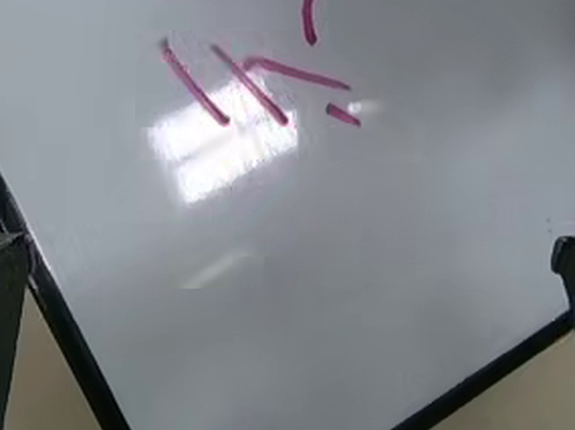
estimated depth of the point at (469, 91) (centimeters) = 20.1
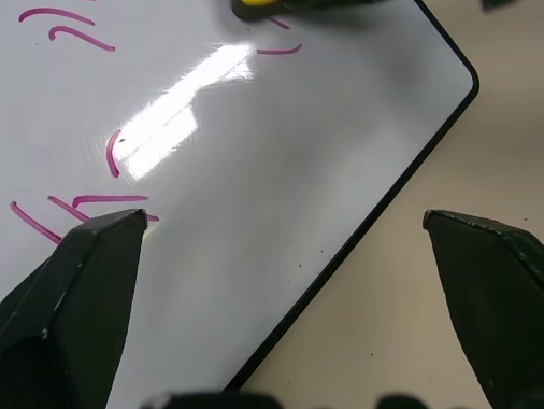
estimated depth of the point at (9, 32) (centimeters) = 15.1
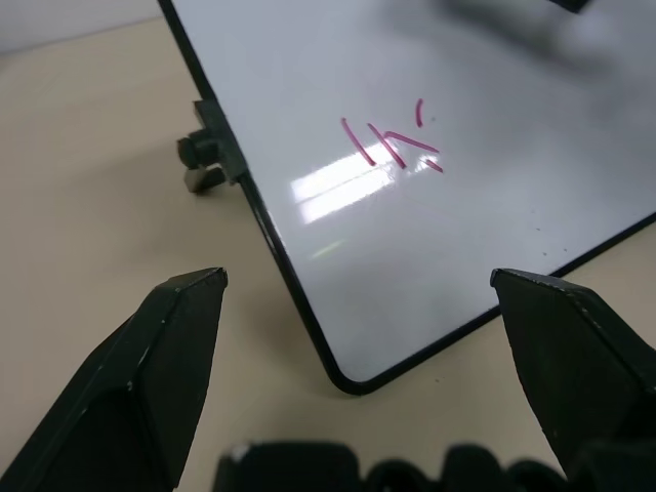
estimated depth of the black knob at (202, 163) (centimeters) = 14.9
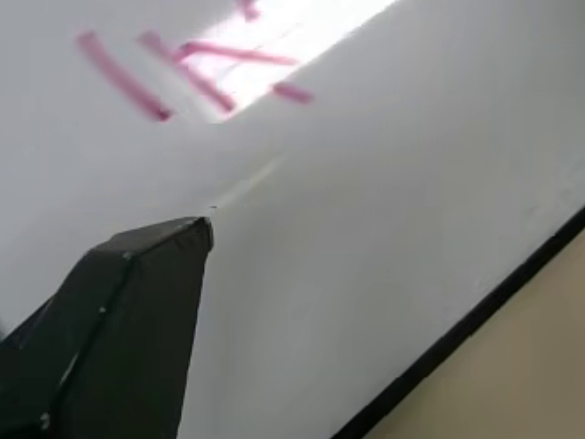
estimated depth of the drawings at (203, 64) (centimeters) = 15.5
